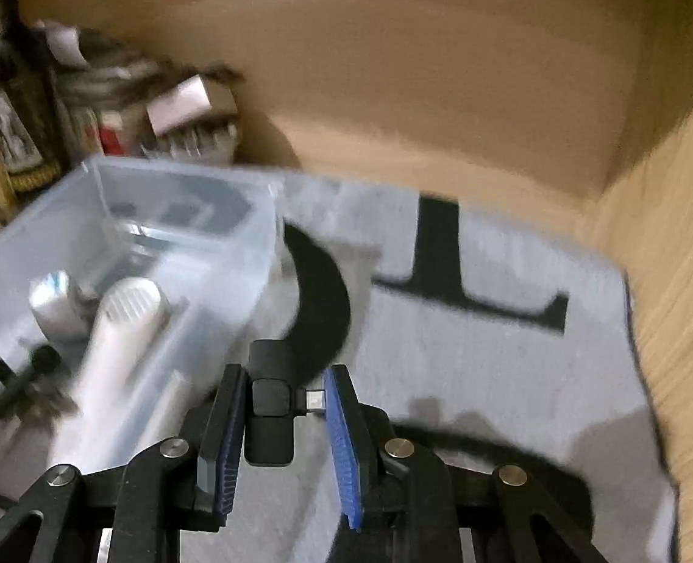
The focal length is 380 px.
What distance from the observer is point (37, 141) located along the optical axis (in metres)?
0.248

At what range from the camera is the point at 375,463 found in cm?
7.6

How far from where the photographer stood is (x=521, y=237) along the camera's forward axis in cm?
33.0

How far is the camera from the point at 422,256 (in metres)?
0.311

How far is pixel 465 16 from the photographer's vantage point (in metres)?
0.285

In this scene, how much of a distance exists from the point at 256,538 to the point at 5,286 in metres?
0.220

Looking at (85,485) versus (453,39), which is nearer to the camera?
(85,485)

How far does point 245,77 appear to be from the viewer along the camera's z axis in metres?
0.363

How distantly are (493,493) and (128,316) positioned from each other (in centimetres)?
19.1

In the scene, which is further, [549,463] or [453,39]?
[453,39]

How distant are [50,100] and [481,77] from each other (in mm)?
427

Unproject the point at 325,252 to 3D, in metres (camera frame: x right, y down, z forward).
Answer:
(-0.016, -0.023, 0.300)

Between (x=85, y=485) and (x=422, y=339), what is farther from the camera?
(x=422, y=339)

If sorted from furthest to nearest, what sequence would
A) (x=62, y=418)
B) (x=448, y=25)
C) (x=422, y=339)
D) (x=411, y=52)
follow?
(x=411, y=52) > (x=448, y=25) > (x=422, y=339) > (x=62, y=418)

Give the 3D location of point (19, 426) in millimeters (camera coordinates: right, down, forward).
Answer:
(-189, 88, 147)

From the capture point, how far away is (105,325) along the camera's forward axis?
17.2cm

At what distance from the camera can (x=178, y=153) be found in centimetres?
32.5

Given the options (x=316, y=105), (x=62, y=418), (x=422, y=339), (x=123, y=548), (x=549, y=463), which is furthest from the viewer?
(x=316, y=105)

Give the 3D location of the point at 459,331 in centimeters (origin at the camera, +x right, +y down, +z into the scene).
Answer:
(8.1, 3.4, 25.8)

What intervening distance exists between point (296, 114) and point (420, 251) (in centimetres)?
20.8

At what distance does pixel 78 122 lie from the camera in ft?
0.986

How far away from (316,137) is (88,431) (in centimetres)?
36.2

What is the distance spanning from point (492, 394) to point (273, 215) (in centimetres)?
18.1
